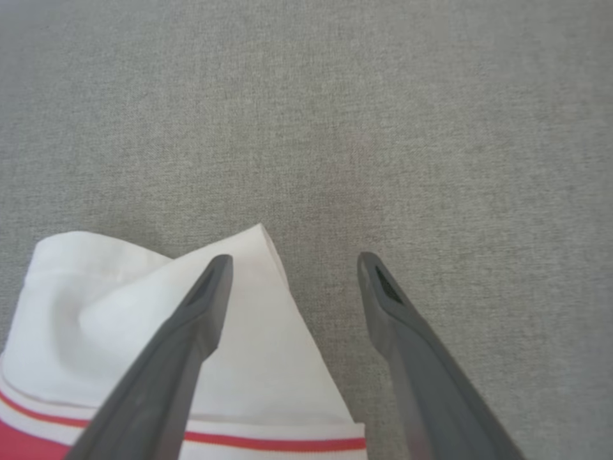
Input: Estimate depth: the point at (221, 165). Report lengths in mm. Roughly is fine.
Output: roughly 150 millimeters
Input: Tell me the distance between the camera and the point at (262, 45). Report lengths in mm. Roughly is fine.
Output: roughly 169 millimeters
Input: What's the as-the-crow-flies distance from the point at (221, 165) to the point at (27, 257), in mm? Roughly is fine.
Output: roughly 104 millimeters
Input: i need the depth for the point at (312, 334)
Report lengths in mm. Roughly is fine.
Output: roughly 126 millimeters
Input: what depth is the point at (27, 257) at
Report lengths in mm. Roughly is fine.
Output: roughly 146 millimeters
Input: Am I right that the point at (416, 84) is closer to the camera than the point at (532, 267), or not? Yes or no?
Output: no
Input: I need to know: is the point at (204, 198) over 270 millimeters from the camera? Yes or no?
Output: no
